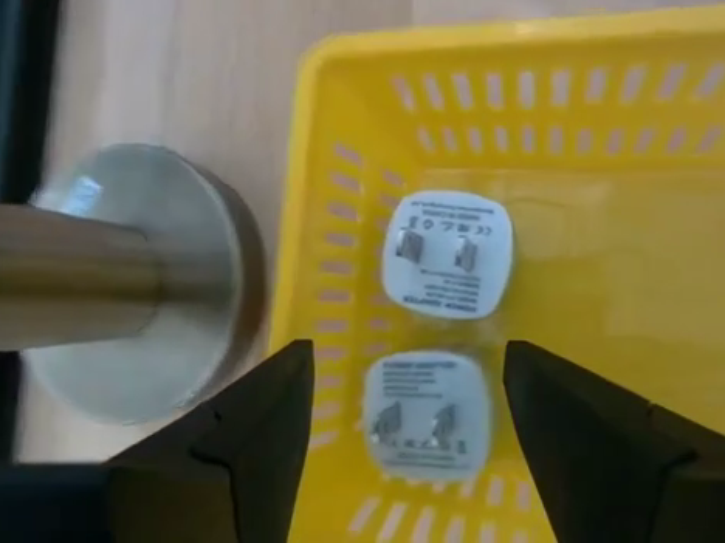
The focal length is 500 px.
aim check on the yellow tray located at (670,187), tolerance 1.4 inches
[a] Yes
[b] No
b
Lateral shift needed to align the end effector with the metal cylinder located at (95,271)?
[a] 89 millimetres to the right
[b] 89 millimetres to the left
b
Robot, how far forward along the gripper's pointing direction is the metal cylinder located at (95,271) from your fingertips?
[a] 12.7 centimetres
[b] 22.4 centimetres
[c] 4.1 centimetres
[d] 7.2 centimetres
c
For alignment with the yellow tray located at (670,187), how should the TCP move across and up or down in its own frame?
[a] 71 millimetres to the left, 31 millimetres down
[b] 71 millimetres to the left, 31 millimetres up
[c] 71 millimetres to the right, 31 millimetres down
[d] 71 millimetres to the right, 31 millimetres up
d
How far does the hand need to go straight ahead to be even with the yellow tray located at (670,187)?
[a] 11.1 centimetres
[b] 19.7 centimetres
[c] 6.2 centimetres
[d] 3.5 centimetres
d
